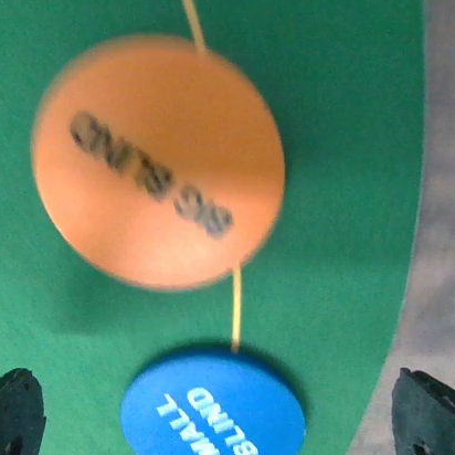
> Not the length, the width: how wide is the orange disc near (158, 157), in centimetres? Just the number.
5.0
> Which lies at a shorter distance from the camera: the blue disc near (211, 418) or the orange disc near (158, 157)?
orange disc
